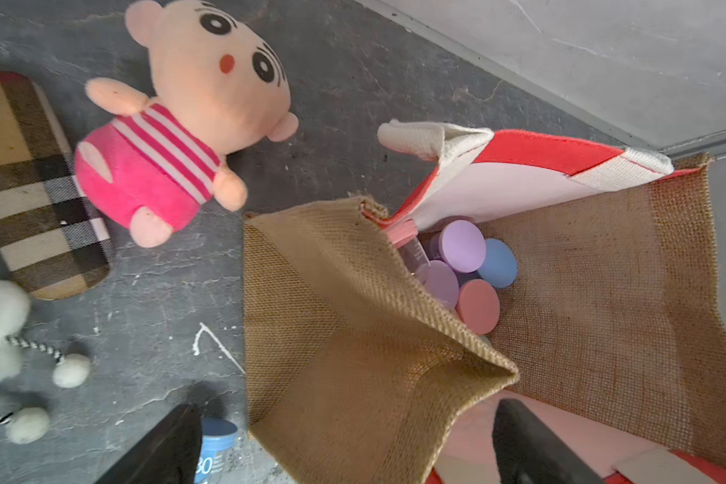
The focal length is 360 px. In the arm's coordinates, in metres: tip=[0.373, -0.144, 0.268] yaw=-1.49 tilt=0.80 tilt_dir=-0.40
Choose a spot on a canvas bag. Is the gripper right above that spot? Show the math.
Canvas bag: at (590, 306)
Going straight down, the gripper lands at: (224, 346)
Offset right in the picture ≈ 0.249 m
Offset up in the picture ≈ 0.029 m
Picture right, in the arm's axes = (cos(yaw), sin(yaw)) = (cos(-1.49), sin(-1.49)) = (0.081, -0.997)
Picture up, in the arm's axes = (-sin(yaw), cos(yaw)) = (0.997, 0.081)
Move = offset right × picture right + offset up × picture up = 0.249 × (0.081, -0.997) + 0.029 × (0.997, 0.081) = (0.049, -0.246) m
Target = tip + move = (0.373, -0.144) + (0.049, -0.246) = (0.422, -0.390) m
Distance to move = √(0.049² + (-0.246)²) = 0.251 m
Lined up (within 0.02 m)? 0.251 ≥ 0.02, so no
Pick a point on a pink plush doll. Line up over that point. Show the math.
Pink plush doll: at (151, 168)
Going straight down, the gripper lands at: (224, 346)
Offset right in the picture ≈ -0.065 m
Offset up in the picture ≈ 0.121 m
Picture right, in the arm's axes = (cos(yaw), sin(yaw)) = (cos(-1.49), sin(-1.49)) = (0.081, -0.997)
Picture up, in the arm's axes = (-sin(yaw), cos(yaw)) = (0.997, 0.081)
Move = offset right × picture right + offset up × picture up = -0.065 × (0.081, -0.997) + 0.121 × (0.997, 0.081) = (0.115, 0.075) m
Target = tip + move = (0.373, -0.144) + (0.115, 0.075) = (0.488, -0.069) m
Distance to move = √(0.115² + 0.075²) = 0.137 m
Lined up already (within 0.02 m)? 0.137 ≥ 0.02, so no
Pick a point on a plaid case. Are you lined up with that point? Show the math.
Plaid case: at (4, 130)
Going straight down, the gripper lands at: (224, 346)
Offset right in the picture ≈ -0.160 m
Offset up in the picture ≈ 0.143 m
Picture right, in the arm's axes = (cos(yaw), sin(yaw)) = (cos(-1.49), sin(-1.49)) = (0.081, -0.997)
Picture up, in the arm's axes = (-sin(yaw), cos(yaw)) = (0.997, 0.081)
Move = offset right × picture right + offset up × picture up = -0.160 × (0.081, -0.997) + 0.143 × (0.997, 0.081) = (0.130, 0.171) m
Target = tip + move = (0.373, -0.144) + (0.130, 0.171) = (0.503, 0.027) m
Distance to move = √(0.130² + 0.171²) = 0.215 m
Lined up (within 0.02 m)? 0.215 ≥ 0.02, so no
